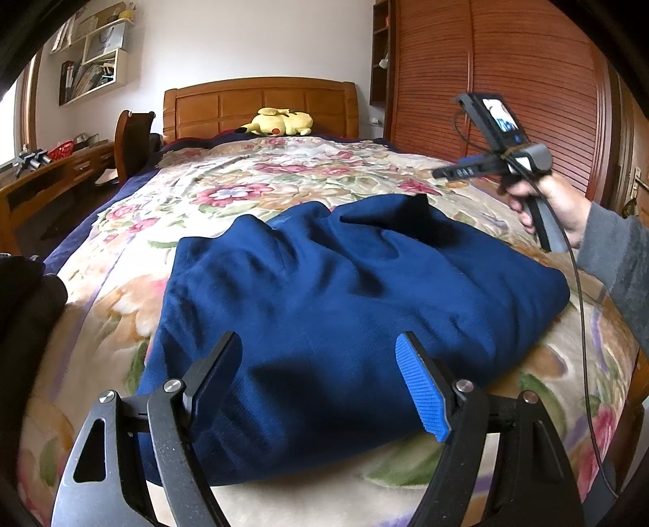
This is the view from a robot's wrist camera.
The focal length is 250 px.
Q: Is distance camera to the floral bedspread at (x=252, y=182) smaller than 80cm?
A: yep
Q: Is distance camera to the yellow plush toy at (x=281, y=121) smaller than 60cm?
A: nope
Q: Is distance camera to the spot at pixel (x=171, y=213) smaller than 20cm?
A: nope
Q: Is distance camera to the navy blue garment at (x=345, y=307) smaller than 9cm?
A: nope
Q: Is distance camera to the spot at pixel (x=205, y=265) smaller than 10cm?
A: nope
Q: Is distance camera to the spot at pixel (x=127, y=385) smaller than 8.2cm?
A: nope
